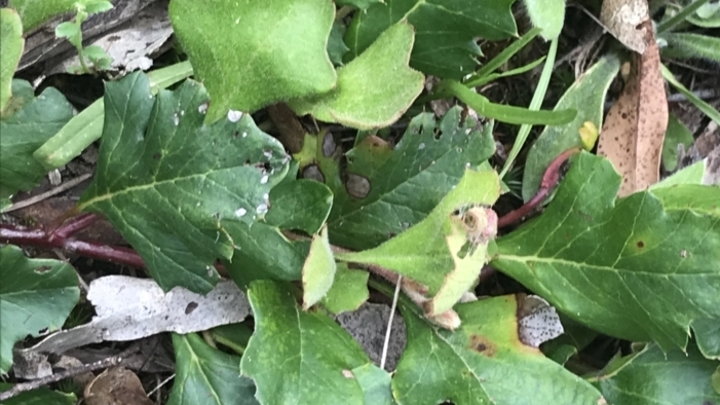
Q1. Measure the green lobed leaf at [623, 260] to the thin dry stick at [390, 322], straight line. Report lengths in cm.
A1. 5.7 cm

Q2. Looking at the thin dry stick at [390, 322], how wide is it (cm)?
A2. 0.1 cm

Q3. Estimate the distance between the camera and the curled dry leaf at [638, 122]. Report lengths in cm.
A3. 30.8 cm

